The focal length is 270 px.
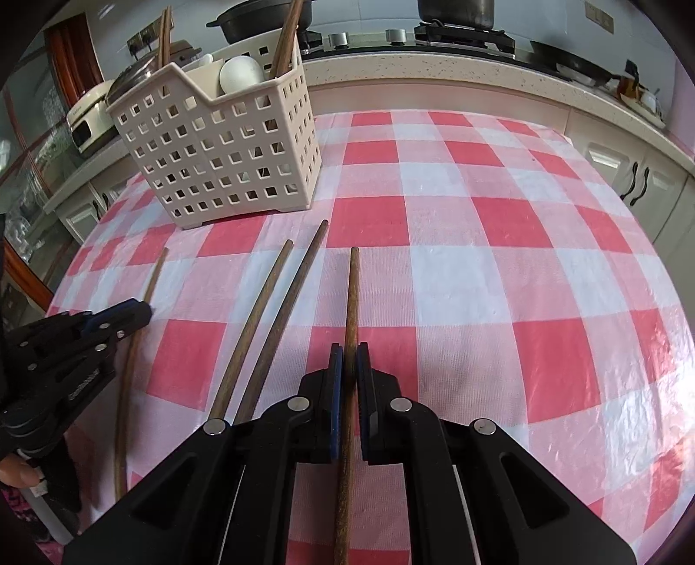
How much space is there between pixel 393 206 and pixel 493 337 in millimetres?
121

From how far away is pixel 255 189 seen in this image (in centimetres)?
18.8

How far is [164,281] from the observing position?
0.613 feet

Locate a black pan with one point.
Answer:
(256, 22)

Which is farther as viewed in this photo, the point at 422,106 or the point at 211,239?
the point at 422,106

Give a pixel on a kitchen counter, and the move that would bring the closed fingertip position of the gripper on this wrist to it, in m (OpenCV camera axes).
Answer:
(434, 68), offset (0.118, -0.342, 0.139)

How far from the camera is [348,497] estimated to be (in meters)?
0.090

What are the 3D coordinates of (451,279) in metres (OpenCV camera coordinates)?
(0.061, -0.005, 0.152)

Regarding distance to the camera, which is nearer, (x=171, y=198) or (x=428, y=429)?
(x=428, y=429)

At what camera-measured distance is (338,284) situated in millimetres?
160

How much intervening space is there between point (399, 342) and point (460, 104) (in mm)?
388

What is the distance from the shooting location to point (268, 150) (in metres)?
0.161

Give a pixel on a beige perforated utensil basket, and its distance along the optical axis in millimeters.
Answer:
(216, 151), 158 millimeters

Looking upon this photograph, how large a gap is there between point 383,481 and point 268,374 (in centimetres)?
7.9

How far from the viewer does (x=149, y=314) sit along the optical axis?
6.22 inches

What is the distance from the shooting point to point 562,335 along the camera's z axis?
118mm

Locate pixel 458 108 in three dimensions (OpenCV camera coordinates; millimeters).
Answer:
(169, -277, 324)

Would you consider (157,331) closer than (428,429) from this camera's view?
No

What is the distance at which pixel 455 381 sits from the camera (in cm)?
11.7

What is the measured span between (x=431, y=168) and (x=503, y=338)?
17.1 centimetres
